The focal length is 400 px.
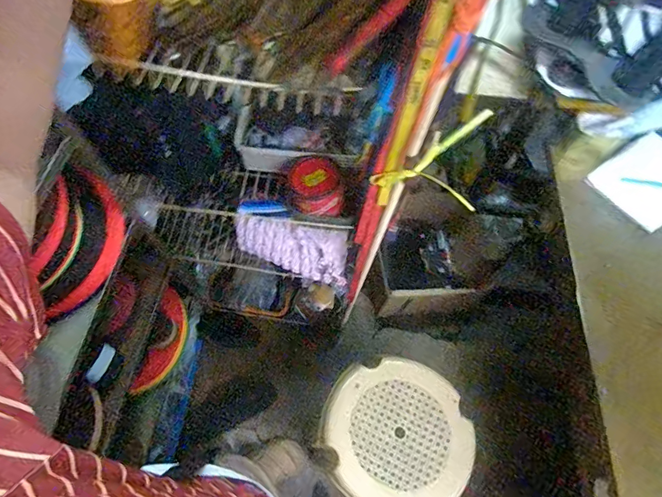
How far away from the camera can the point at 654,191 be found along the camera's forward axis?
2.747ft

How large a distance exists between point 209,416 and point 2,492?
1.051 metres

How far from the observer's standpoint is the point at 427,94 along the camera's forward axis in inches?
19.00

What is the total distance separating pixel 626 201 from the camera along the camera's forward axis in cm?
83.6

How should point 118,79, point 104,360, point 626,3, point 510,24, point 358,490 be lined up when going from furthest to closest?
point 510,24 > point 626,3 > point 358,490 > point 104,360 > point 118,79

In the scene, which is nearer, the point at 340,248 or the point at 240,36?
the point at 240,36

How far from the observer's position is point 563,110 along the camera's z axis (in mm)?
869

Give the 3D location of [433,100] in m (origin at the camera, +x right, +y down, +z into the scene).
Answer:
(0.122, -0.179, 0.497)

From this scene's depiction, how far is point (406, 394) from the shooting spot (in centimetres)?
89.0

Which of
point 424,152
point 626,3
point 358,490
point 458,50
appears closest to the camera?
point 458,50

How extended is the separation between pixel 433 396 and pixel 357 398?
0.165 meters

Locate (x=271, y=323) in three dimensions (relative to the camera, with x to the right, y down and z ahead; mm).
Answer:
(-190, 235, 1230)

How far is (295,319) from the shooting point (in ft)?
4.101

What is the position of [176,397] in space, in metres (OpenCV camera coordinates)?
(-0.428, 0.413, 1.069)

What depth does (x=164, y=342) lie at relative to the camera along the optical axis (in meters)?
0.906

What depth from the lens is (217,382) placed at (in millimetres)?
1148

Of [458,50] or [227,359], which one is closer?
[458,50]

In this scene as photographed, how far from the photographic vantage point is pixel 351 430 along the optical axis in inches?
33.69

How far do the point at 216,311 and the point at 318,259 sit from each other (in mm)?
408

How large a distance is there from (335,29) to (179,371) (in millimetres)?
948

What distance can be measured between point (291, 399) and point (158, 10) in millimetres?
1070

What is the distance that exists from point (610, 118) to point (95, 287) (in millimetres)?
986

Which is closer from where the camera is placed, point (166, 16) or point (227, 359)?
point (166, 16)
